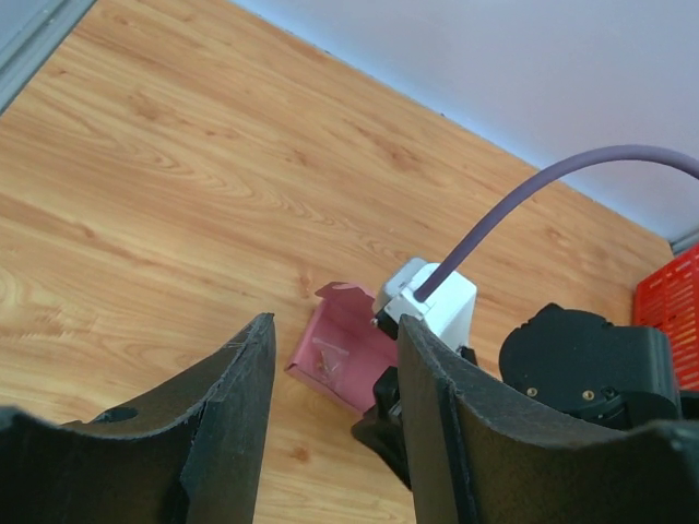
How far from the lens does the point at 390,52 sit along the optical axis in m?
0.75

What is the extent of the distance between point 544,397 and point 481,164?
2.135ft

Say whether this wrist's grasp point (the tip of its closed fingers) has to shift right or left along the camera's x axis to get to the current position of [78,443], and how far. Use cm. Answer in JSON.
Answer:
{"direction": "left", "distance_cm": 2.0}

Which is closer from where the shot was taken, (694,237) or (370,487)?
(370,487)

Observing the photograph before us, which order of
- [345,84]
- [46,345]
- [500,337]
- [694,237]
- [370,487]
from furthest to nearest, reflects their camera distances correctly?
[694,237]
[345,84]
[500,337]
[370,487]
[46,345]

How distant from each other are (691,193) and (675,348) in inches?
17.80

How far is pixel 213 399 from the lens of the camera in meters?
0.08

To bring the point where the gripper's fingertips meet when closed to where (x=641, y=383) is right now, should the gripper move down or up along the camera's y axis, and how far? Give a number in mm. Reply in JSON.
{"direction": "down", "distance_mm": 28}

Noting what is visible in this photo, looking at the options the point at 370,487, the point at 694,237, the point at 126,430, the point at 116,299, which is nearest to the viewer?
the point at 126,430

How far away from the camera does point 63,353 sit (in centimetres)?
35.9

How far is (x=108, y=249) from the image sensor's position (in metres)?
0.42

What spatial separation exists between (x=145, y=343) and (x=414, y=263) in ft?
0.80

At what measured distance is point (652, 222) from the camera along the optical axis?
98.9cm

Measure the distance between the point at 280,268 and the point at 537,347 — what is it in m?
0.33

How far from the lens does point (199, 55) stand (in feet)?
1.95

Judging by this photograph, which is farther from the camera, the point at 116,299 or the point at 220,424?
the point at 116,299

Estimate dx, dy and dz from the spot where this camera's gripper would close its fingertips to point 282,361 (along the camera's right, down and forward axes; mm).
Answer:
(-59, 76, 295)

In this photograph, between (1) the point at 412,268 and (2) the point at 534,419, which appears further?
(1) the point at 412,268

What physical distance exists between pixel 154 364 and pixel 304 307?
0.515 feet

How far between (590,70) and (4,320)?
828 mm

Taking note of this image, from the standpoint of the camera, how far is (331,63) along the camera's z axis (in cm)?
72.6

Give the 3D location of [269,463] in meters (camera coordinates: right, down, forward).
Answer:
(-0.068, 0.169, 0.392)

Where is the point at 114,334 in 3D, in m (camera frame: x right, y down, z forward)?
(-0.194, 0.060, 0.383)

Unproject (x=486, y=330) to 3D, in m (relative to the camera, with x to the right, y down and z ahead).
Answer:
(0.173, 0.087, 0.600)

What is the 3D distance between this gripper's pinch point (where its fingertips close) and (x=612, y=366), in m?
0.12

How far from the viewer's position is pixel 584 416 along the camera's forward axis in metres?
0.19

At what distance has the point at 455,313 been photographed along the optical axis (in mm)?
269
